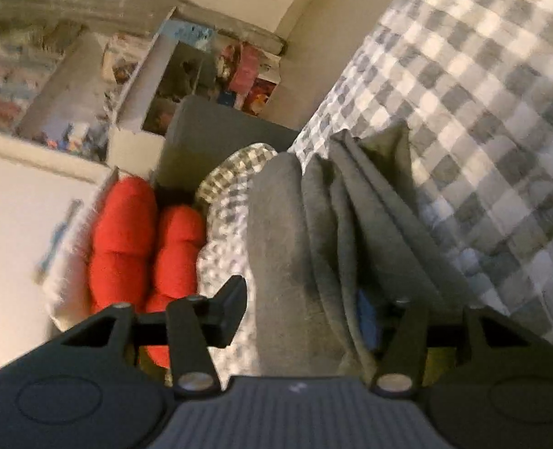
Is pixel (90, 211) in excess of 0.8 m from the lens? -> no
How far back from the lens is pixel (9, 205)? No need to be exact. Tell me briefly. -> Somewhere near 1.03 m.
What depth would a depth sensor at the camera report for pixel (340, 393)? No need to be exact. Answer in a sentence. -> It's about 0.05 m away.
What's the depth of pixel (452, 81) in this frame? No need to be exact. Tell me briefly. -> About 0.16 m.
Depth-wise, pixel (469, 105) or pixel (262, 90): which comes first? Answer in a sentence. -> Pixel (469, 105) is closer to the camera.
Please report the distance between the lens and pixel (63, 126). No need to be exact. Answer in a sentence. -> The depth is 1.28 m.
what is distance between pixel (340, 393) and pixel (90, 211)
No need to be exact. Answer in a sentence. -> The distance is about 0.70 m.
